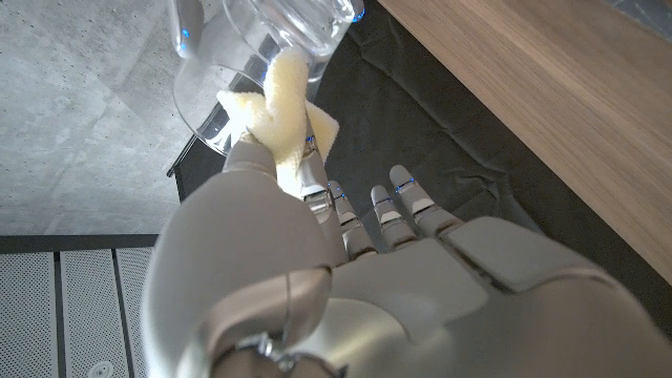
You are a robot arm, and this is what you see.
Q: I'd like the distance from the camera to the spot at <481, 158>.
A: 405 millimetres
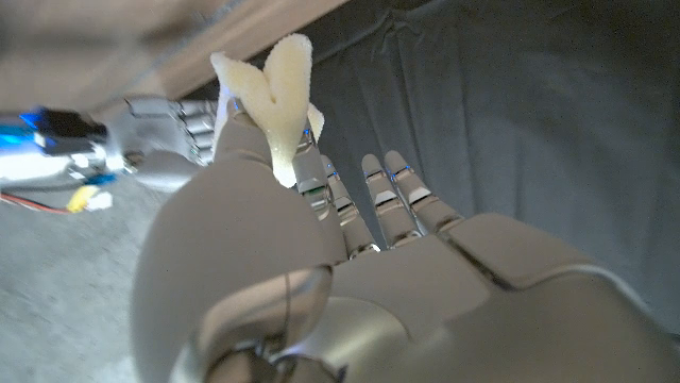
Q: I'd like the distance from the camera to the spot at <88, 90>.
A: 422 millimetres
